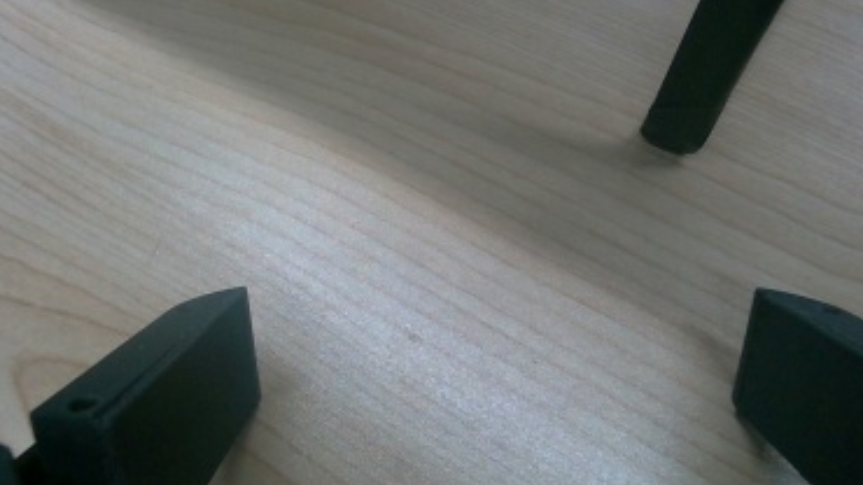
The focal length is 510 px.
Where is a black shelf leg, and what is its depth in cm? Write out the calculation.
Position in the image: (703, 73)
Edges: (679, 47), (738, 79)
Size in pixels = sqrt((738 - 679)^2 + (79 - 47)^2) = 67 px
Physical size ≈ 1.4 cm
Depth = focal length * physical size / size in pixels = 510 * 1.4 / 67 = 10.7 cm
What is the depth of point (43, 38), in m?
0.138
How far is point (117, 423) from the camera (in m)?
0.054
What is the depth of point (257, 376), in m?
0.090
